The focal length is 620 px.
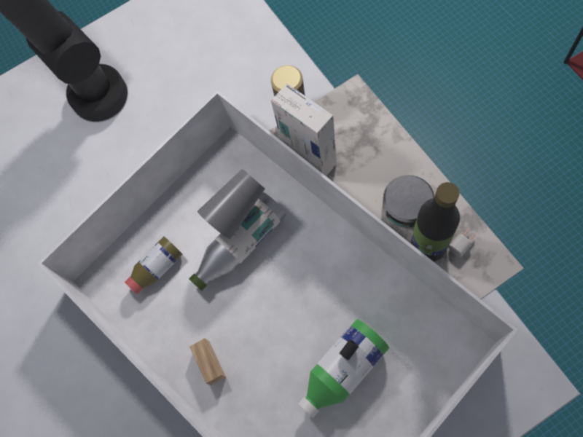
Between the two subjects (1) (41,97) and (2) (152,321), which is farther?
(1) (41,97)

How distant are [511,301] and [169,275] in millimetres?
1242

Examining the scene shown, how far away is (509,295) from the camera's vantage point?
6.301 ft

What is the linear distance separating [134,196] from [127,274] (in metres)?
0.14

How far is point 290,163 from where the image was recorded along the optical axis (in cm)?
104.0

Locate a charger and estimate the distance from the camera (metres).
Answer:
(460, 245), 1.007 metres

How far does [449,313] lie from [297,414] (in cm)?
28.8

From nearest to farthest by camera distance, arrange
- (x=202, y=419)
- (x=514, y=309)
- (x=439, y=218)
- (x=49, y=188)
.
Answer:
(x=439, y=218)
(x=202, y=419)
(x=49, y=188)
(x=514, y=309)

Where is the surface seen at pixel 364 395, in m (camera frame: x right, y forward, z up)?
(0.112, 0.961, -0.275)

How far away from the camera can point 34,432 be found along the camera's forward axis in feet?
3.26

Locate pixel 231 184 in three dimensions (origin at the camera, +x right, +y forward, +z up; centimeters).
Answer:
(-9.4, 96.8, 5.3)

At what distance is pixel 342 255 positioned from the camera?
1.04 metres

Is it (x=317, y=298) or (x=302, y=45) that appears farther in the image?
(x=302, y=45)

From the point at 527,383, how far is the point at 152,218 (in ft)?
2.21

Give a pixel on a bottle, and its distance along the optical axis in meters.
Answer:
(341, 371), 0.913 meters

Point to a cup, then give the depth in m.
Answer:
(232, 203), 0.959 m

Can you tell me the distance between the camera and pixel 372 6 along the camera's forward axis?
233.3 cm

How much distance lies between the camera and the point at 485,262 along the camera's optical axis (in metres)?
1.01

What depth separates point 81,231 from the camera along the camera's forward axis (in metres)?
0.99

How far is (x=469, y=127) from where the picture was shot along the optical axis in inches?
83.68
